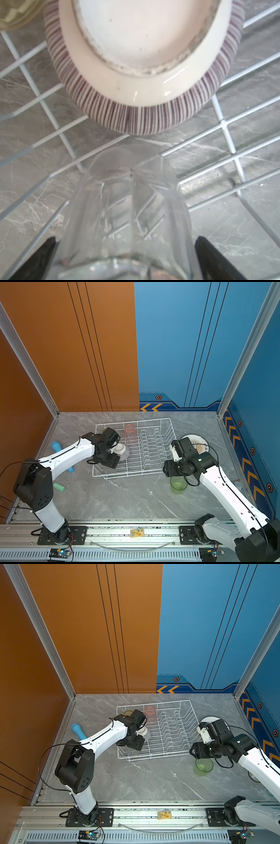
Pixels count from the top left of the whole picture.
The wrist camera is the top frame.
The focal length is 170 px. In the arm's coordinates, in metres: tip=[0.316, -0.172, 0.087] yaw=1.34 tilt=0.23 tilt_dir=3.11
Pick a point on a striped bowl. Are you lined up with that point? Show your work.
Striped bowl: at (142, 63)
Where the gripper would land: (128, 185)
Error right in the image ≈ 0.007 m
Error up in the image ≈ 0.086 m
Image right, in the arm's axes = (cos(yaw), sin(yaw)) = (cos(1.34), sin(1.34)) = (0.229, 0.973)
Image up, in the arm's axes = (-sin(yaw), cos(yaw)) = (-0.973, 0.229)
Move = error right * image right + error up * image up = 0.007 * (0.229, 0.973) + 0.086 * (-0.973, 0.229) = (-0.082, 0.027) m
New position = tip + move = (0.316, -0.172) + (-0.082, 0.027) = (0.234, -0.145) m
Length of the move = sqrt((-0.082)^2 + 0.027^2) = 0.086 m
Lined up (within 0.02 m)? 0.086 >= 0.02, so no
